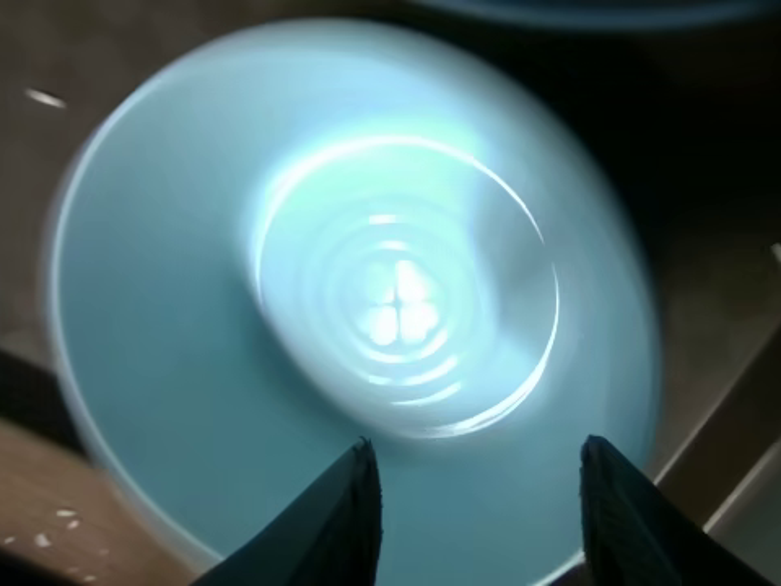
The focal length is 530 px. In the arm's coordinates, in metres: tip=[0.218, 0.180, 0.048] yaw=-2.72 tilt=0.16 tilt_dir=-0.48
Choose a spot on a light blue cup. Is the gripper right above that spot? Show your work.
Light blue cup: at (345, 261)
Going straight down, the gripper lands at: (487, 368)
Error right in the picture ≈ -0.036 m
Error up in the picture ≈ 0.028 m
Picture right, in the arm's axes = (cos(yaw), sin(yaw)) = (cos(-2.72), sin(-2.72)) = (-0.912, -0.409)
Picture up, in the arm's axes = (-sin(yaw), cos(yaw)) = (0.409, -0.912)
Move = error right × picture right + error up × picture up = -0.036 × (-0.912, -0.409) + 0.028 × (0.409, -0.912) = (0.044, -0.011) m
Target = tip + move = (0.218, 0.180) + (0.044, -0.011) = (0.262, 0.169) m
Distance to move = √(0.044² + (-0.011)²) = 0.045 m
Lined up (within 0.02 m)? 0.045 ≥ 0.02, so no
